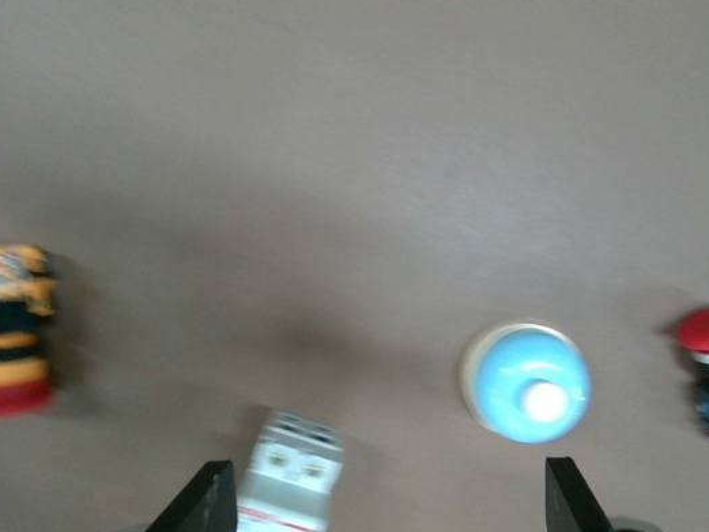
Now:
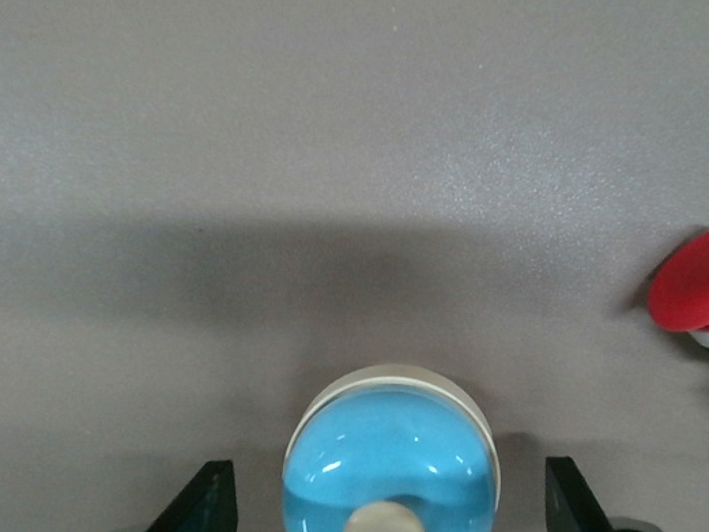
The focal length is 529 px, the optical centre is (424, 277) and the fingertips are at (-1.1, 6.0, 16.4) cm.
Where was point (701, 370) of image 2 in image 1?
[685, 375]
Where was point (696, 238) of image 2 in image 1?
out of view
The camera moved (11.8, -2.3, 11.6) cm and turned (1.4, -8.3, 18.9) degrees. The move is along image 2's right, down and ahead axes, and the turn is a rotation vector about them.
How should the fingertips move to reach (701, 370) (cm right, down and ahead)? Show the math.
In image 1: (685, 375)
Lens distortion: small
Without the rotation = (685, 375) rotated by (-1.4, 8.3, -18.9) degrees = (811, 286)
Shift in x = 811 − 701 = 110 px
Pixels from centre = 811 − 424 = 387 px
Depth = (focal length × move right − pixels from centre × move ahead) / shift = (529 × 11.8 − 387 × 11.6) / 110 = (6242.2 − 4489.2) / 110 = 1753 / 110 = 15.9 cm
Right of the camera = (x − centre x) × depth / focal length = (701 − 424) × 15.9 / 529 = 8.3 cm
Down from the camera = (y − centre y) × depth / focal length = (370 − 277) × 15.9 / 529 = 2.8 cm
From the fingertips = (right, down, depth) − fingertips = (8.3, 2.8, 15.9) − (-1.1, 6.0, 16.4) = (9.4, -3.2, -0.5) cm
Between the fingers? no
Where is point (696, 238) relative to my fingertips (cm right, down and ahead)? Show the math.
In image 1: out of view, so can't triangulate
Depth by eye ≈ 15.5 cm
Right of the camera = (x − centre x) × depth / focal length = (696 − 424) × 15.5 / 529 = 8.0 cm
Down from the camera = (y − centre y) × depth / focal length = (238 − 277) × 15.5 / 529 = -1.1 cm
From the fingertips = (right, down, depth) − fingertips = (8.0, -1.1, 15.5) − (-1.1, 6.0, 16.4) = (9.1, -7.1, -0.9) cm
Between the fingers? no
